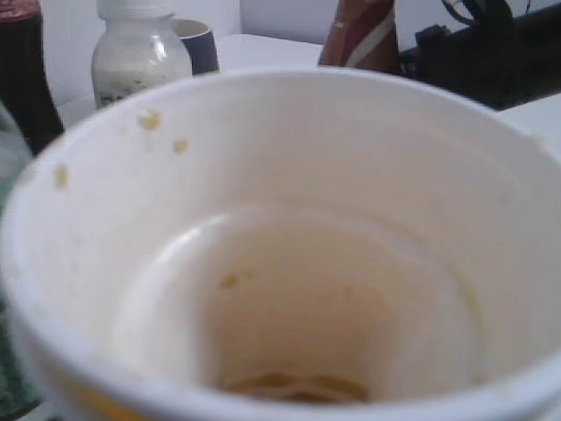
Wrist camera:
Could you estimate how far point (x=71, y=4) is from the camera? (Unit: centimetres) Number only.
48.9
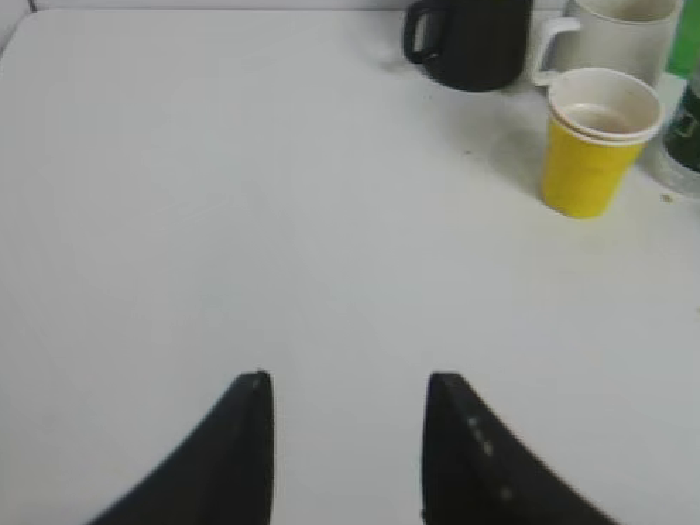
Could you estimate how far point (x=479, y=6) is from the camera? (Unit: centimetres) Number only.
54.1
